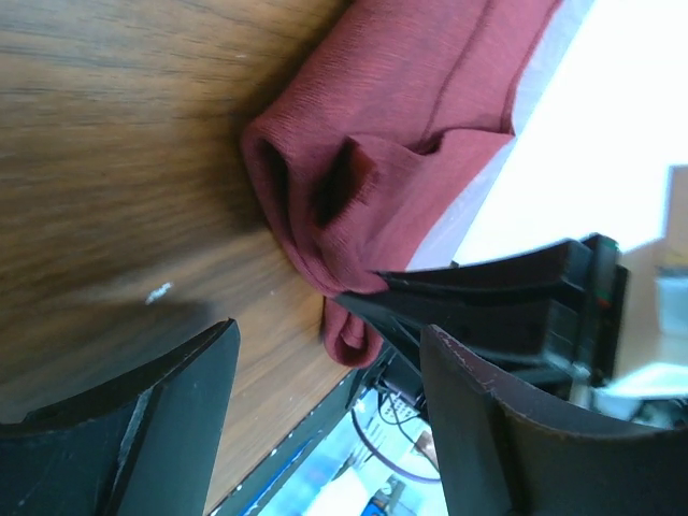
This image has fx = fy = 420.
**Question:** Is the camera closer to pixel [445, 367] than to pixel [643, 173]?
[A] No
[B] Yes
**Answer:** B

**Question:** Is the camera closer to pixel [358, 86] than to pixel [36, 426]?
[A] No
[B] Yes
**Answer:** A

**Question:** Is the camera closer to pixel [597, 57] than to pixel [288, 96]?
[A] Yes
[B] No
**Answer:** B

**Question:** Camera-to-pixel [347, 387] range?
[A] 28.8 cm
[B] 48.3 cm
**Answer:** B

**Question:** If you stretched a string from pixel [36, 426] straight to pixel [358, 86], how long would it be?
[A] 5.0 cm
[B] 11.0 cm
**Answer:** B

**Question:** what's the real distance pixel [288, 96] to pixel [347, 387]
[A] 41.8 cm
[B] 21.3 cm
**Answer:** A

